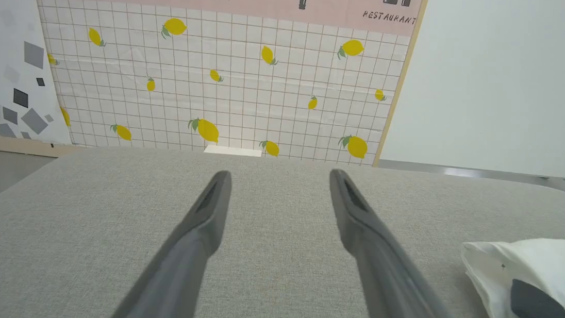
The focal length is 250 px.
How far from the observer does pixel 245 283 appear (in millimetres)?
241

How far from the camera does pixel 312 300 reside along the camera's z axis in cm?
23.3

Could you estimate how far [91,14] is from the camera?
0.790 metres

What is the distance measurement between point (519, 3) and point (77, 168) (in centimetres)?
149.0

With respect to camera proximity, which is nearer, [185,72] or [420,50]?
[185,72]

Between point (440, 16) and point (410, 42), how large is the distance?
0.248 meters

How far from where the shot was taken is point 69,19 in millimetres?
795

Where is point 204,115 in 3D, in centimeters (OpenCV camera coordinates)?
(-30.2, -17.1, 96.0)

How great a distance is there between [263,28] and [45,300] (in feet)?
2.781

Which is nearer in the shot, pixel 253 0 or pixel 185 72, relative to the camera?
pixel 253 0

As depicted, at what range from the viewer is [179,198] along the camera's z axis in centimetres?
34.2

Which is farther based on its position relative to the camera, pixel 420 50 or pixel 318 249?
pixel 420 50

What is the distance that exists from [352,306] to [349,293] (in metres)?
0.012

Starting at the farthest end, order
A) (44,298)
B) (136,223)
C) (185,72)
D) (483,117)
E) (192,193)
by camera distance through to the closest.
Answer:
(483,117), (185,72), (192,193), (136,223), (44,298)

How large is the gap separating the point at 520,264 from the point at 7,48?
1.450 metres

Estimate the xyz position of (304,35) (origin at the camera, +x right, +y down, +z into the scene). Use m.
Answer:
(0.072, -0.411, 0.836)

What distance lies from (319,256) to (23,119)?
1.352 meters

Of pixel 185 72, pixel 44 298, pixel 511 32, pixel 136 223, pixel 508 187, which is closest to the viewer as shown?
pixel 44 298

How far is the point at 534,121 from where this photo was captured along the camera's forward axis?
3.803 feet

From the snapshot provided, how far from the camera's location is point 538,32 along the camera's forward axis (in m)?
0.988

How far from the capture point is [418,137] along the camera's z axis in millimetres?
1184

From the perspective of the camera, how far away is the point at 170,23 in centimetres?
81.1

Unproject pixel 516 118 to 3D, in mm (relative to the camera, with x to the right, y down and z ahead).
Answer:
(1063, -183, 1150)
